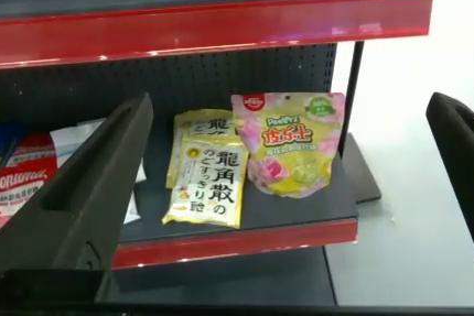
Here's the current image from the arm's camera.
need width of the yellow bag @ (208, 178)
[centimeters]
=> 12.1
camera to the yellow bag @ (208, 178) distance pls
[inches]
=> 26.4
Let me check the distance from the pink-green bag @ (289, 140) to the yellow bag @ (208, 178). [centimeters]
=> 17.6
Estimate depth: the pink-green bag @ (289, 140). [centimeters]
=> 60.1
